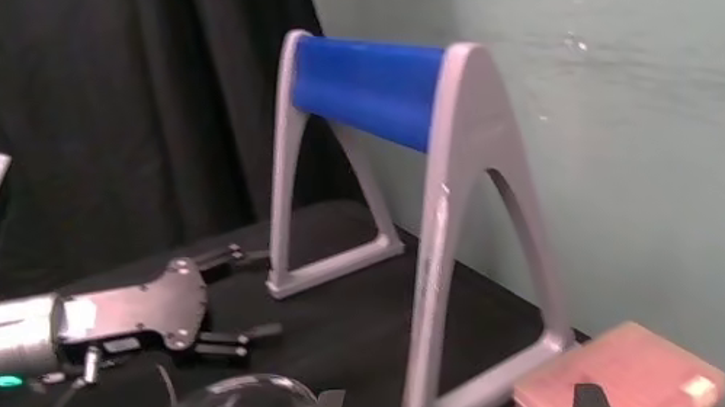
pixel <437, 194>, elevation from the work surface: 18.7 cm.
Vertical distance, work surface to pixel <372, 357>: 0.0 cm.
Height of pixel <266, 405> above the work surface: 10.6 cm.
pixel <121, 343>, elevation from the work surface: 10.4 cm.
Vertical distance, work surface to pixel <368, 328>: 0.0 cm.
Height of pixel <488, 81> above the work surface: 25.0 cm.
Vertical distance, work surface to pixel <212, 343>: 9.7 cm.
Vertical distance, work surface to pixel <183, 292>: 12.0 cm.
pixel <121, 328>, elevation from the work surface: 11.5 cm.
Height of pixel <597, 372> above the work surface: 5.4 cm.
